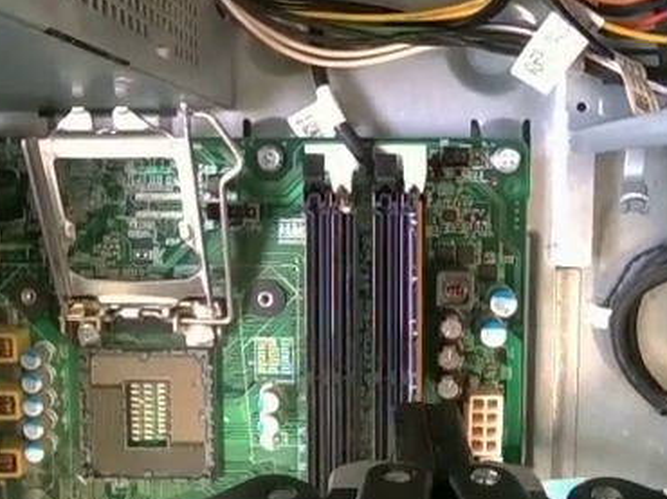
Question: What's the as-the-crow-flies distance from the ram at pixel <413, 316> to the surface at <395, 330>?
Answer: 0.7 cm

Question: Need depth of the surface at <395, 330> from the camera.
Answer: 21.4 cm

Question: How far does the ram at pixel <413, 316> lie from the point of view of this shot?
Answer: 21.1 cm

